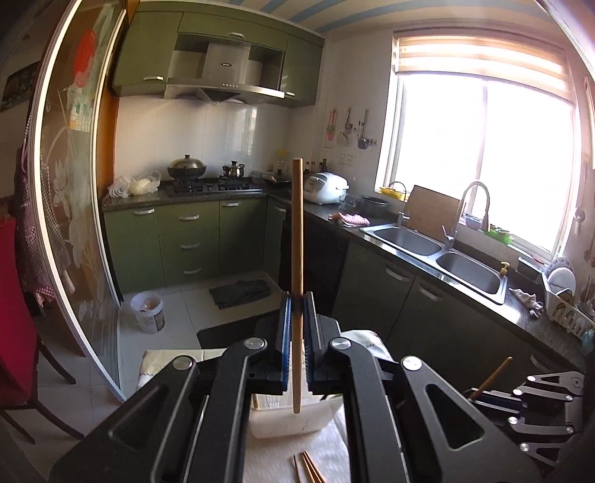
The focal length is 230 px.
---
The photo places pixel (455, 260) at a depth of 1019 mm.
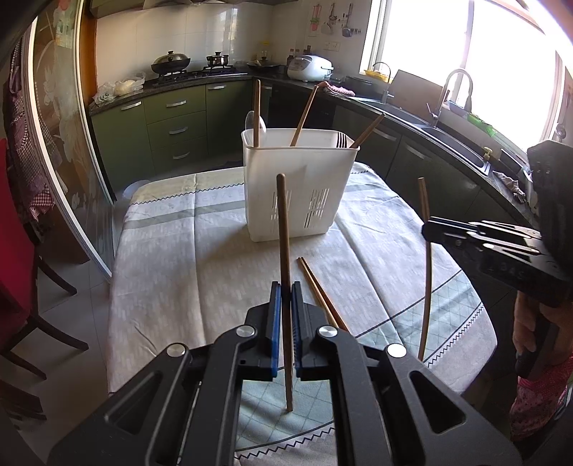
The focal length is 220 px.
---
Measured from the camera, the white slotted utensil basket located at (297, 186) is 274 mm away.
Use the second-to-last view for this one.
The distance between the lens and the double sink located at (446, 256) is 1003 mm.
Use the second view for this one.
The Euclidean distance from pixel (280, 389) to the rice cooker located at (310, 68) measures 1644 mm.
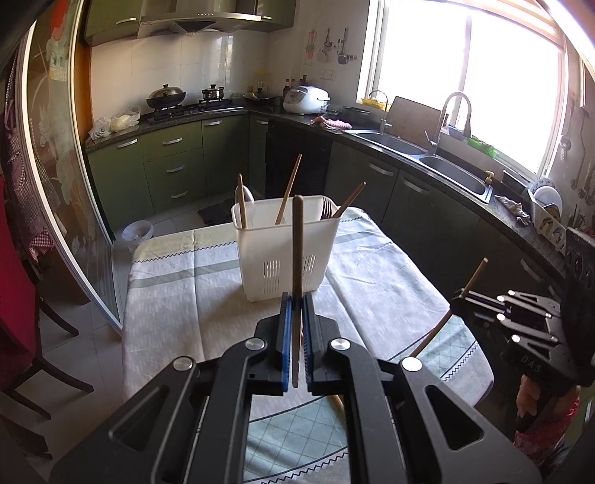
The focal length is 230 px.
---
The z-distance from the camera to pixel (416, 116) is 1115 mm.
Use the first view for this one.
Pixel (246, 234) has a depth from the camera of 1821 mm.
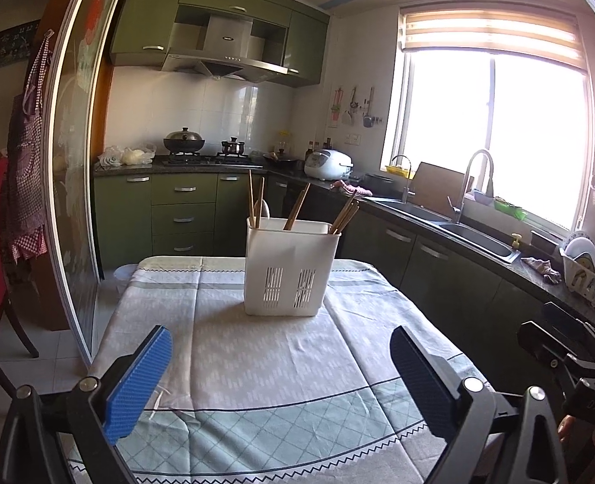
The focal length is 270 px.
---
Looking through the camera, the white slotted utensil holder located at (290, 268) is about 413 mm away.
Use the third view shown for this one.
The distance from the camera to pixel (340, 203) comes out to 1221 mm.
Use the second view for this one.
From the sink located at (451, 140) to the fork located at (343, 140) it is 1088 mm.
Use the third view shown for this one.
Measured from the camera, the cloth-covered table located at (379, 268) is 460 mm away.
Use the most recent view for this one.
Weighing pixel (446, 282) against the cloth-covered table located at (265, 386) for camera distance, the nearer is the cloth-covered table located at (265, 386).
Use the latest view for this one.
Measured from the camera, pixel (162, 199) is 1601 mm away.
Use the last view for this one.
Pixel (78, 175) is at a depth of 1013 mm.
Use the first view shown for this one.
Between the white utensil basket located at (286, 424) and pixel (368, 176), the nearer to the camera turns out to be the white utensil basket located at (286, 424).
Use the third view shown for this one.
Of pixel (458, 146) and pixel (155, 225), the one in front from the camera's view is pixel (458, 146).
